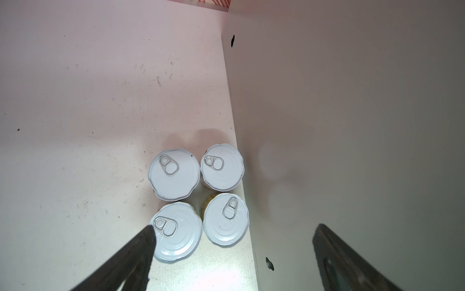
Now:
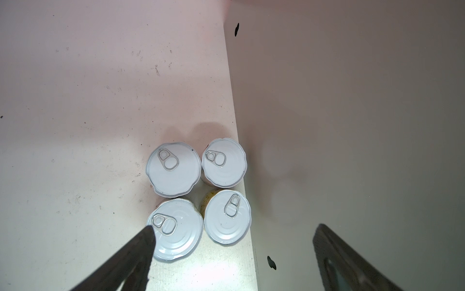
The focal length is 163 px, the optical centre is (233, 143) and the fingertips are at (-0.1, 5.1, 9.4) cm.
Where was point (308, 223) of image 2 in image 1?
[306, 224]
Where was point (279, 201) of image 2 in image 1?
[275, 203]
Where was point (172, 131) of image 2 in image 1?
[173, 138]
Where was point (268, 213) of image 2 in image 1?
[266, 215]
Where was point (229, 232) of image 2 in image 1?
[228, 234]
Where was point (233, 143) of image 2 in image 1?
[231, 148]
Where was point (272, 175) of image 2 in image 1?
[269, 178]
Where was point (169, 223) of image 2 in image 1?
[170, 225]
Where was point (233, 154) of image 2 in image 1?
[230, 159]
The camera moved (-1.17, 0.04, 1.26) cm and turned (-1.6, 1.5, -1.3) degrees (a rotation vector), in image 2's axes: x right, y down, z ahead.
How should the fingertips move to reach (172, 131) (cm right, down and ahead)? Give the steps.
In image 1: (173, 138)
Lens distortion: small
Without the rotation = (173, 138) rotated by (1.6, -1.5, 1.3) degrees = (168, 132)
Disparity in x = 168 - 172 = -4 px, too small to triangulate
Depth by eye ≈ 30.1 cm
Right of the camera ≈ -11.3 cm
Down from the camera ≈ -1.9 cm
Offset = (right, down, depth) - fingertips = (-11.3, -1.9, 30.1) - (-0.1, 5.1, 9.4) = (-11.2, -7.0, 20.7) cm
Between the fingers? no
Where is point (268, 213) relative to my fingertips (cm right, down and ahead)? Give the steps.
In image 1: (266, 215)
Lens distortion: small
Without the rotation = (266, 215) rotated by (1.6, -1.5, 1.3) degrees = (260, 210)
Disparity in x = 260 - 268 = -8 px, too small to triangulate
Depth by eye ≈ 24.7 cm
Right of the camera ≈ 5.3 cm
Down from the camera ≈ 9.9 cm
Offset = (right, down, depth) - fingertips = (5.3, 9.9, 24.7) - (-0.1, 5.1, 9.4) = (5.4, 4.8, 15.3) cm
Between the fingers? no
